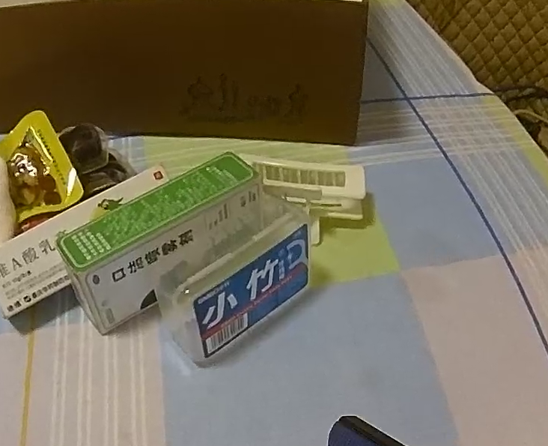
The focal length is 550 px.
### nearer the camera? point (112, 181) or point (454, 41)
A: point (112, 181) B: point (454, 41)
A

### How far into the scene is point (47, 291), counting from the camera?
A: 9 cm B: 17 cm C: 30 cm
C

### Which is closest to the camera between point (493, 47) and point (201, 416)?
A: point (201, 416) B: point (493, 47)
A

### Depth reading at point (309, 276)?
A: 33 cm B: 59 cm
A

### What is the depth value of point (475, 359)?
A: 29 cm B: 57 cm
A

### Roughly how far is point (47, 291) from point (201, 416) in the actual scene?
A: 3 cm B: 1 cm C: 11 cm D: 5 cm
C

### Could you tell me how far apart point (493, 47) and point (112, 181) really are?
A: 150 cm B: 78 cm
B

